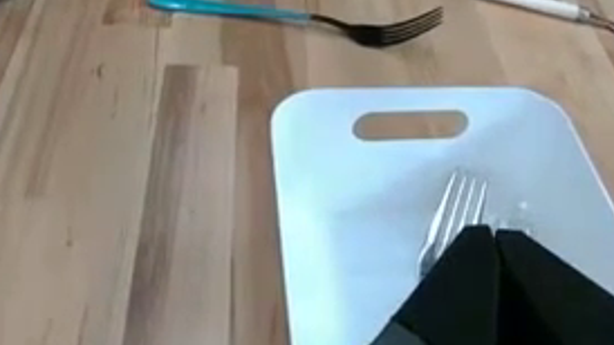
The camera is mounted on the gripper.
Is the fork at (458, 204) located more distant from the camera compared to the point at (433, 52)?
No

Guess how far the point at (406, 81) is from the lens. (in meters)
Looks like 0.475 m.

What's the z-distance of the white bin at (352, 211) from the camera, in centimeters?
37.8 cm from the camera.

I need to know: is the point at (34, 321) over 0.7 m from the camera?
No

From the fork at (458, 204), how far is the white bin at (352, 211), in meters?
Around 0.054 m, point to point.

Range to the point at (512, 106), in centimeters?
The camera is 34.6 cm from the point at (512, 106).

